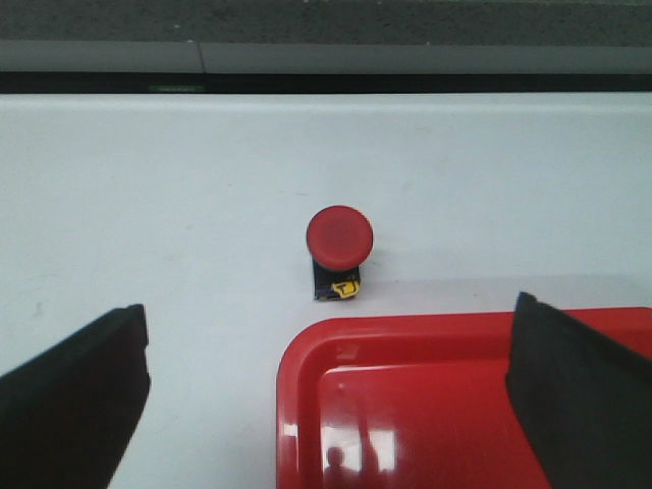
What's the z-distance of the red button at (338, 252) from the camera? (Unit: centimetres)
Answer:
27.9cm or so.
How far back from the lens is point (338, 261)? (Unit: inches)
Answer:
Close to 10.9in.
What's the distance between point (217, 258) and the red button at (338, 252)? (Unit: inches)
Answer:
I get 4.5in.
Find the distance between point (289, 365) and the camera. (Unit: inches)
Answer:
11.6in.
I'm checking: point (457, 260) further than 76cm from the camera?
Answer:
no
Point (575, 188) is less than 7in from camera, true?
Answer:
no
